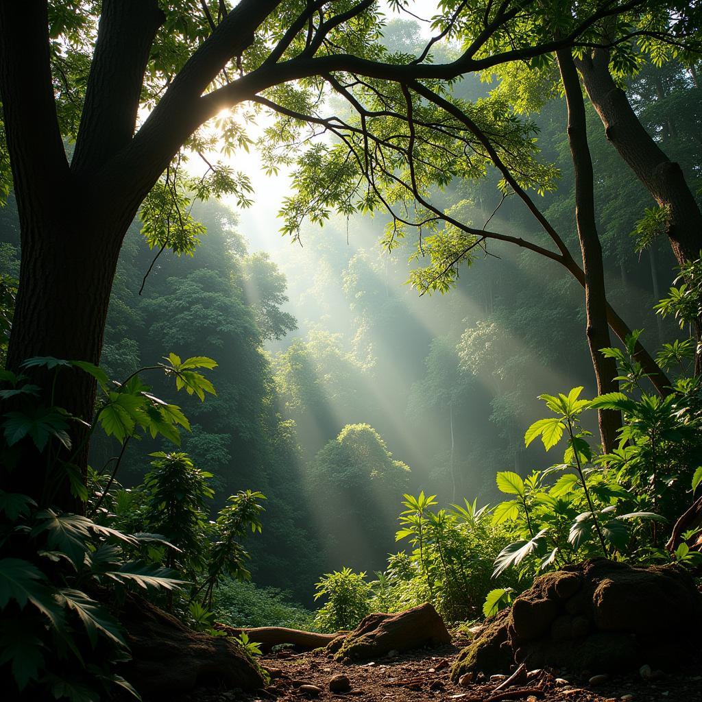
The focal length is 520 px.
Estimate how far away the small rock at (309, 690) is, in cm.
274.0
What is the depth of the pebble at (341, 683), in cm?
276.3
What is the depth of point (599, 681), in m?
1.94
